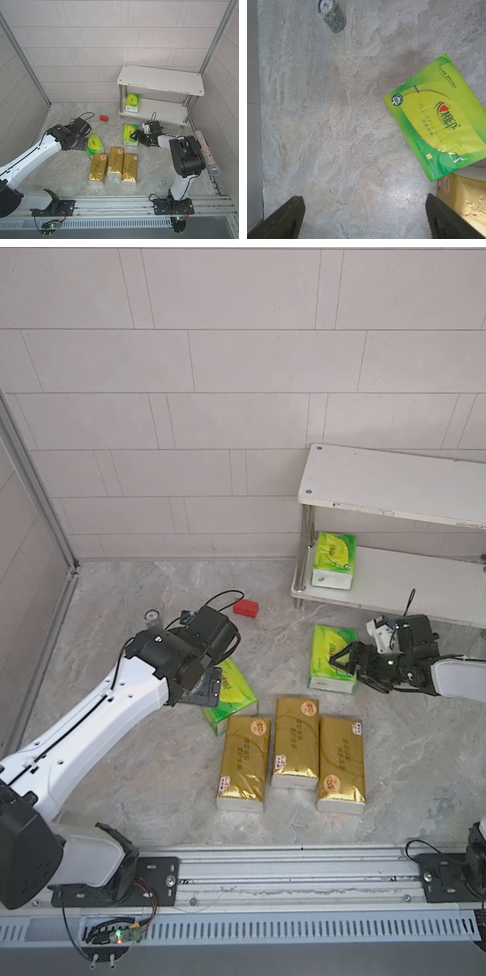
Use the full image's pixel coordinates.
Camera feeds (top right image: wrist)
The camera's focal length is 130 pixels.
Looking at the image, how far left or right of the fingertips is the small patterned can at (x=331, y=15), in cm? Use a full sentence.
Measured left/right from the fingertips, the small patterned can at (x=331, y=15) sits 6.0 centimetres left.
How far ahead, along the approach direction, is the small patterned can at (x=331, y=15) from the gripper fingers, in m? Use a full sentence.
The forward offset of the small patterned can at (x=331, y=15) from the gripper's fingertips along the approach axis is 0.227 metres.
